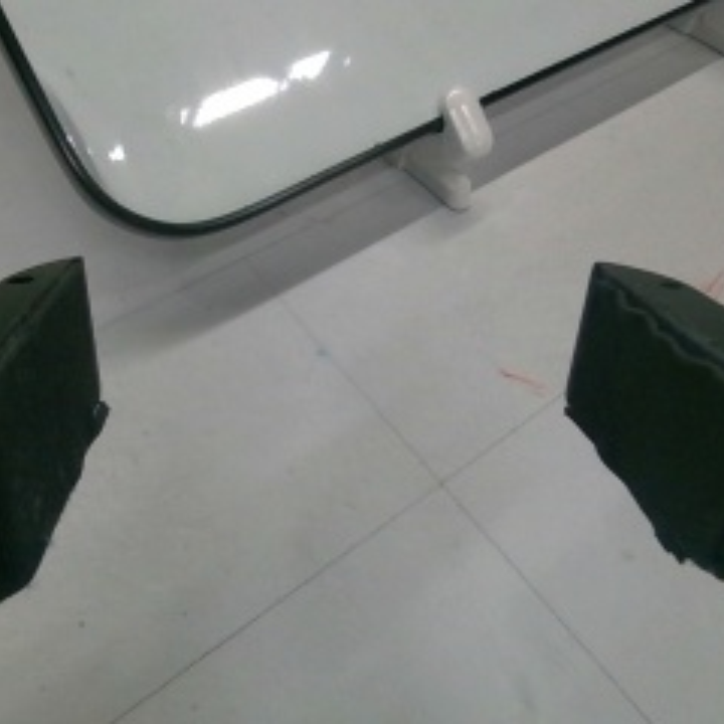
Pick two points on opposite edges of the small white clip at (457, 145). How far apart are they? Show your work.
Real size ~ 3.1 cm
Edges: (426, 185), (482, 113)
Apparent size = sqrt((482 - 426)**2 + (185 - 113)**2) = 91 px
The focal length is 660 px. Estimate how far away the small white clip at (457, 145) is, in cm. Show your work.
Distance = focal length * real size / apparent size = 660 * 3.1 / 91 = 22.5 cm
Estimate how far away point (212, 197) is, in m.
0.175
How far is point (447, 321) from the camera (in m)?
0.201
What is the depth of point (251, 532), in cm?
16.3
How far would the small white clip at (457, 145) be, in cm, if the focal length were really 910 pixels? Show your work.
Distance = focal length * real size / apparent size = 910 * 3.1 / 91 = 31.0 cm
